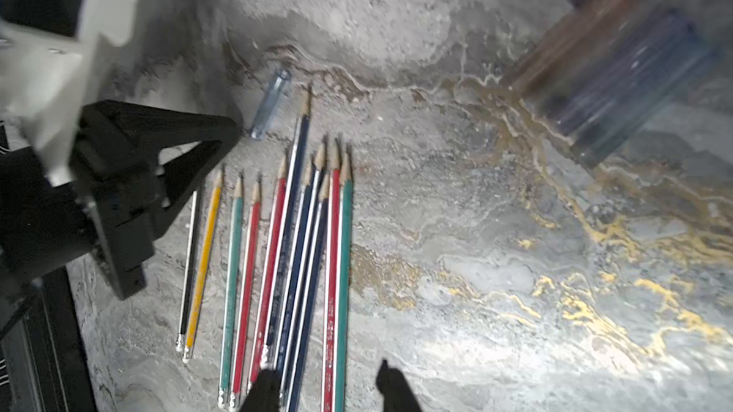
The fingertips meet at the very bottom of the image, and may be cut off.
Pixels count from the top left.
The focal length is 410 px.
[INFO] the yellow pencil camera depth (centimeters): 30.4
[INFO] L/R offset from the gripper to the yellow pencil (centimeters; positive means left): 9.3
